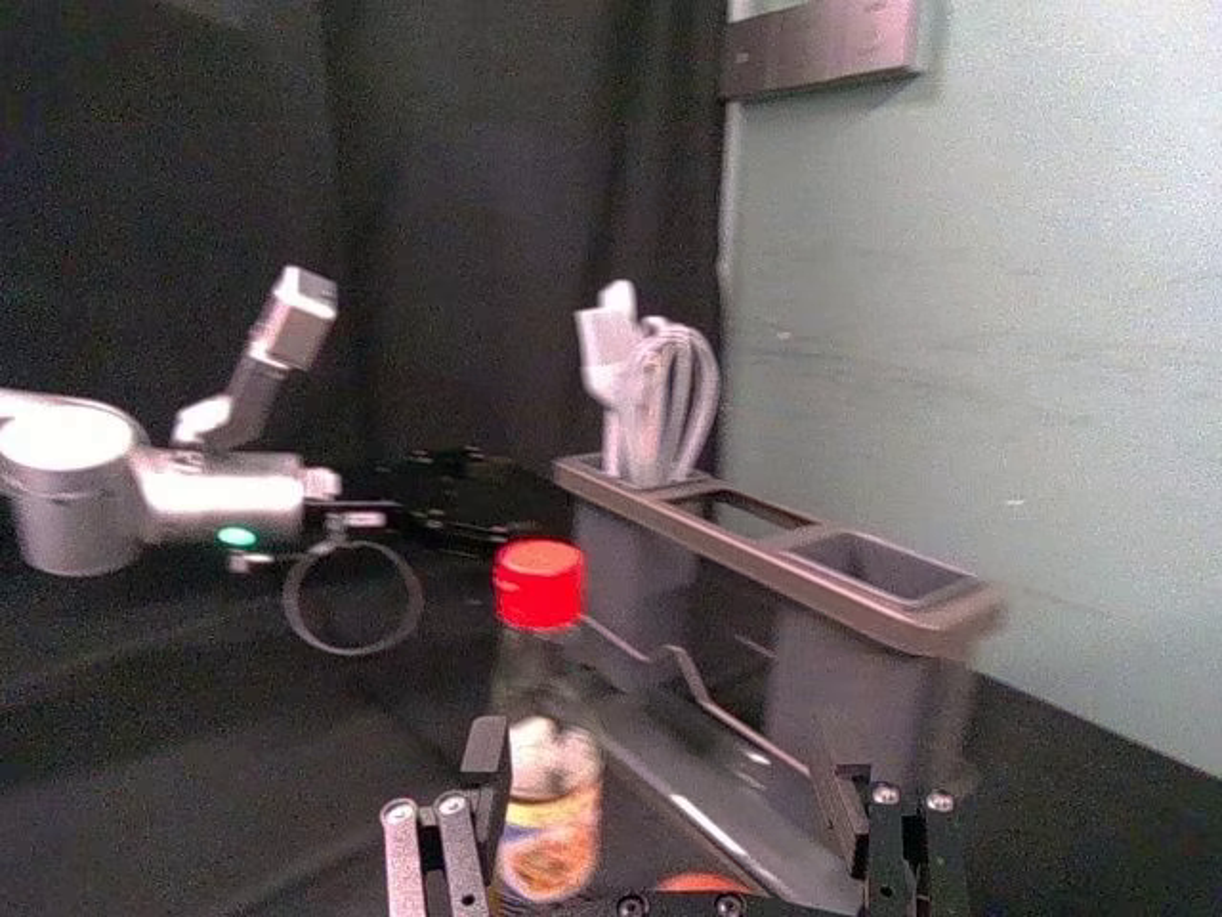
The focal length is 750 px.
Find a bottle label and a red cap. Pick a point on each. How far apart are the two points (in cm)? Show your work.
Bottle label: pixel (548, 841), depth ≈ 27.3 cm
Red cap: pixel (537, 574), depth ≈ 25.4 cm
Gap in the image plane ≈ 10.1 cm
Depth gap = 27.3 - 25.4 = 1.9 cm
Distance = √(gap in the image plane² + depth gap²) = √(10.1² + 1.9²) = 10.3 cm
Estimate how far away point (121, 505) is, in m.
0.421
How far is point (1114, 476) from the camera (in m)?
0.711
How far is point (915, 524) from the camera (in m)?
0.876
